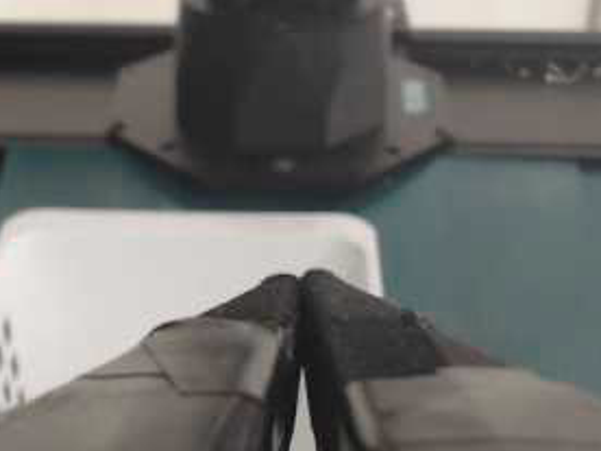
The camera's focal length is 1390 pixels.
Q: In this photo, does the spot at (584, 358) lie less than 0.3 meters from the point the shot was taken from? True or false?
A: false
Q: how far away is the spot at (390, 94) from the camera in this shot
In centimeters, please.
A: ~84.2 centimeters
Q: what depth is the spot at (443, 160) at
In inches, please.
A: ~31.9 inches
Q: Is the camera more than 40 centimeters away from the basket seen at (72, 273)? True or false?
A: true
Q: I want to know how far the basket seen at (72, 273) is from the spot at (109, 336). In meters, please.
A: ~0.030 meters
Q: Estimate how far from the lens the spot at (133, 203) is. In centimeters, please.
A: ~74.6 centimeters
